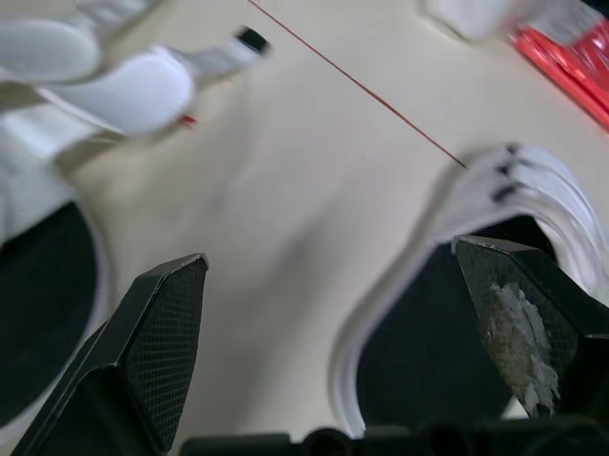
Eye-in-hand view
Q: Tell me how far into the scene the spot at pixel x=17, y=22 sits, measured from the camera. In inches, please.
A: About 8.0 in.
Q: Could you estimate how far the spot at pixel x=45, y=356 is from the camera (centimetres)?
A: About 14.1 cm.
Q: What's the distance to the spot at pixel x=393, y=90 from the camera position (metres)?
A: About 0.284 m.
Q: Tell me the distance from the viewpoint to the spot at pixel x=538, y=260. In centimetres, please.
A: About 7.3 cm.
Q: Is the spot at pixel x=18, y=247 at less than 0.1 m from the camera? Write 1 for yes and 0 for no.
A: 0
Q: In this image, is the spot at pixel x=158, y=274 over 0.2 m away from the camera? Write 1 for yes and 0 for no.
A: 0
